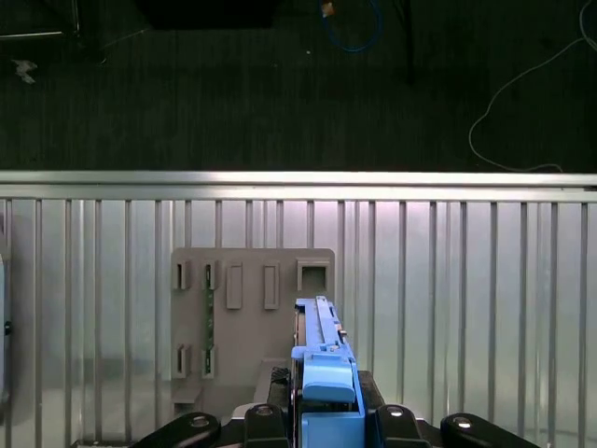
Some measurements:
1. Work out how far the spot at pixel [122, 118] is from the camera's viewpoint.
1.30 m.
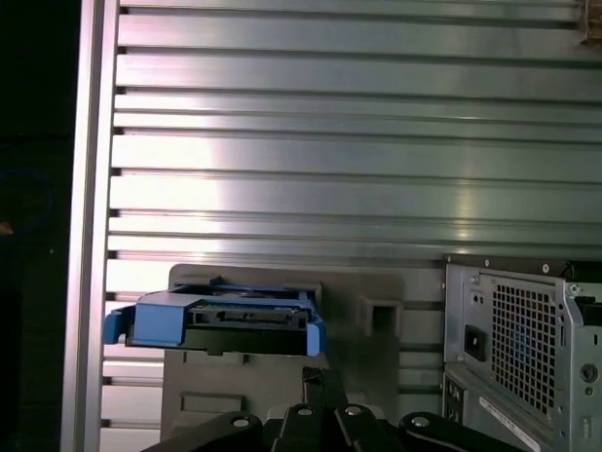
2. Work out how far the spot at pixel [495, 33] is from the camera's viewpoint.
0.38 m.
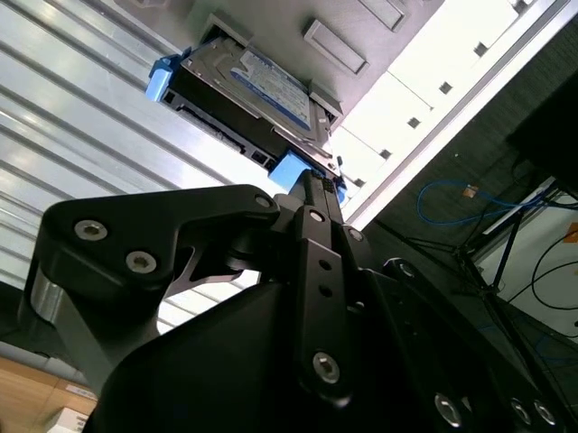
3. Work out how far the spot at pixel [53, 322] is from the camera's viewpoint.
0.08 m.
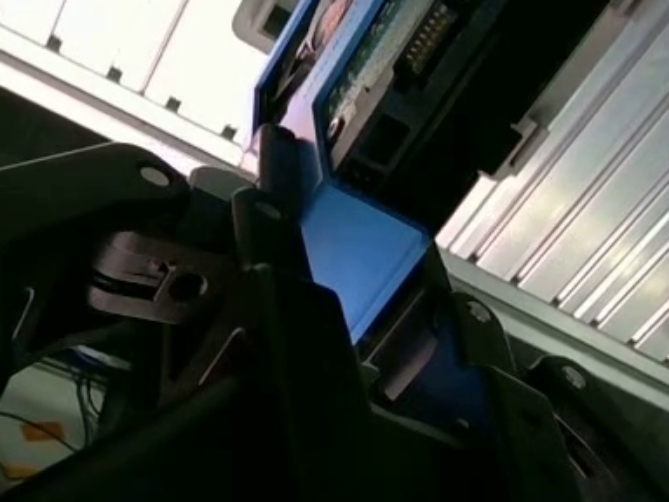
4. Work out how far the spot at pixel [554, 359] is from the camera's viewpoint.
0.13 m.
